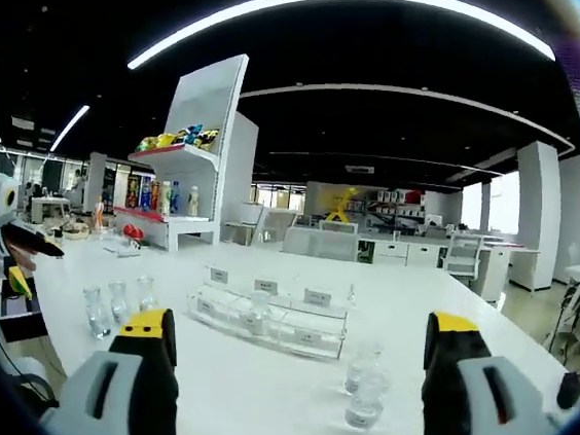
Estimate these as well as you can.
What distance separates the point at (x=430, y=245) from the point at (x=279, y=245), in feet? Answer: The direct distance between the point at (x=430, y=245) and the point at (x=279, y=245) works out to 5.6ft.
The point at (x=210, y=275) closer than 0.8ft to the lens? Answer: No
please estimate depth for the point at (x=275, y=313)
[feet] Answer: Relative to the camera, the point at (x=275, y=313) sits at a depth of 1.3ft.
